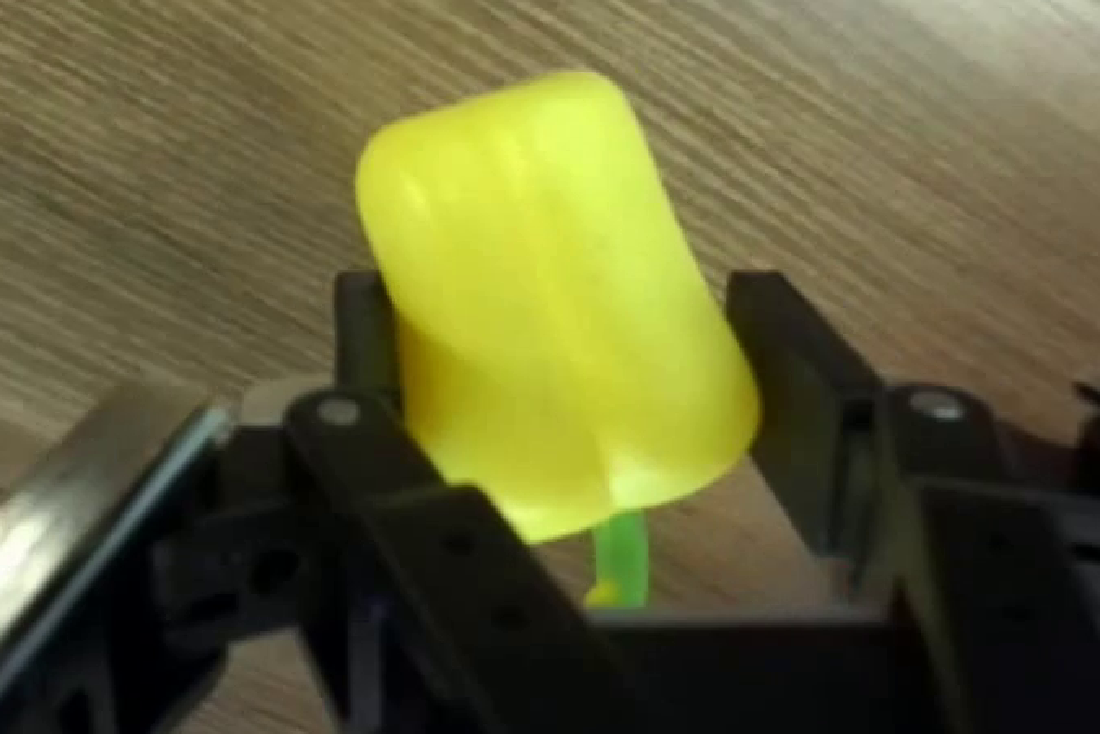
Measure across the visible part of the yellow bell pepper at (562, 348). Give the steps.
Actual span ≈ 5.8 cm
Endpoints: (473, 97), (621, 514)
Apparent span = √((621 − 473)² + (514 − 97)²) = 442 px
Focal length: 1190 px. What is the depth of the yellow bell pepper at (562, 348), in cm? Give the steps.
Distance = focal length × actual span ÷ apparent span = 1190 × 5.8 ÷ 442 = 15.6 cm
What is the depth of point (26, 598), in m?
0.093
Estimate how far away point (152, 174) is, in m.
0.246
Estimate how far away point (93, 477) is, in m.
0.109
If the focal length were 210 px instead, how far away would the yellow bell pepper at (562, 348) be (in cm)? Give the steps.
Distance = focal length × actual span ÷ apparent span = 210 × 5.8 ÷ 442 = 2.8 cm
